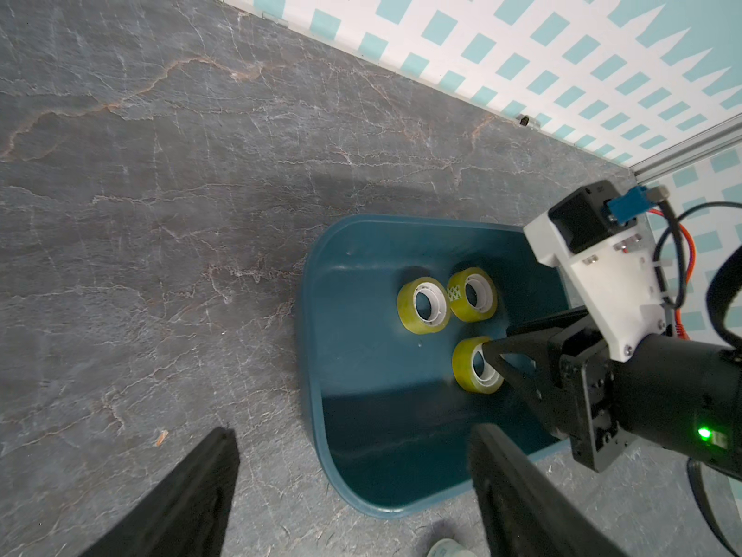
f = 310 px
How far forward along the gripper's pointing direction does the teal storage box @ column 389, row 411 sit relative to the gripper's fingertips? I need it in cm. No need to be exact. 11
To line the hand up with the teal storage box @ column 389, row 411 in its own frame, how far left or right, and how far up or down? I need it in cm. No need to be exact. 3 right, 12 down
